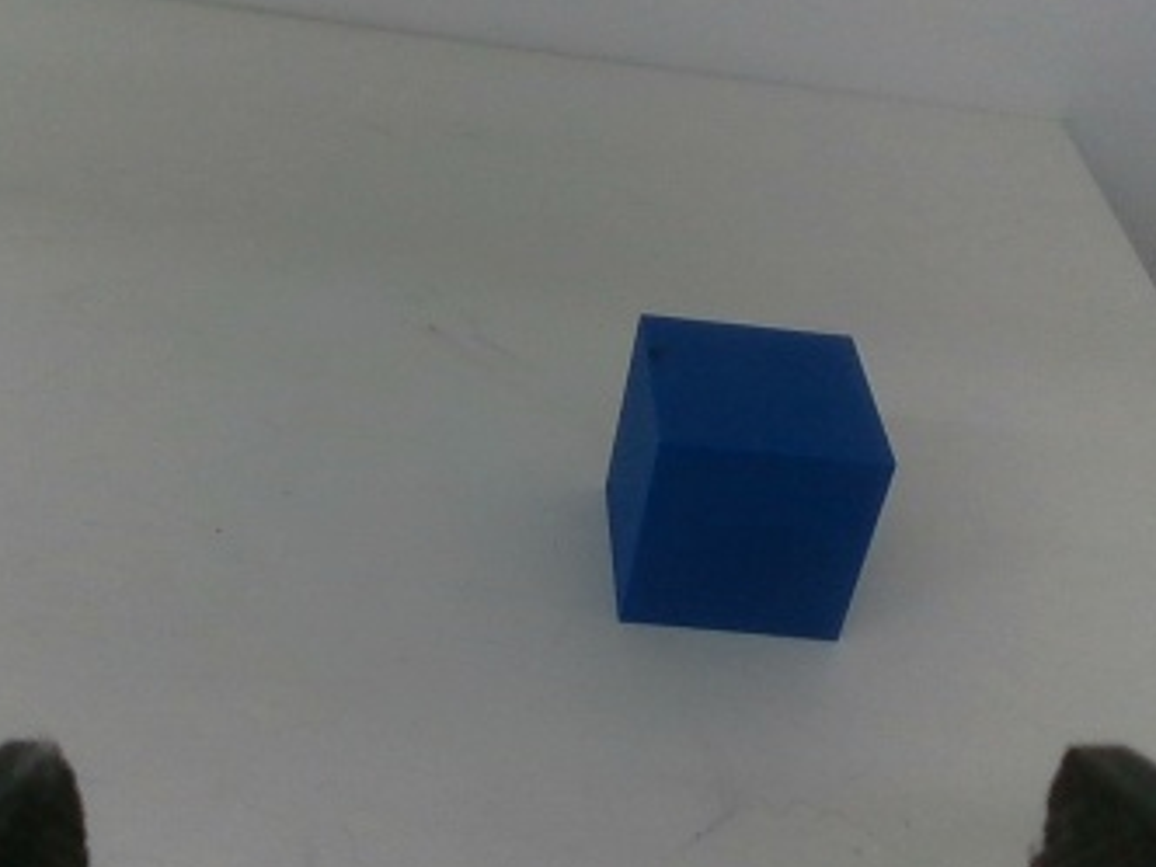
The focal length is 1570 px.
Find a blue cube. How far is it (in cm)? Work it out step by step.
Position in the image: (753, 464)
Endpoints: (735, 628), (764, 330)
Size in pixels = sqrt((764 - 735)^2 + (628 - 330)^2) = 299 px
Real size: about 6.9 cm
Distance from the camera = focal length * real size / size in pixels = 1570 * 6.9 / 299 = 36.2 cm
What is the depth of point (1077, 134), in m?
0.64
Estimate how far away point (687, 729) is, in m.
0.34
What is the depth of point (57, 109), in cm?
52.6
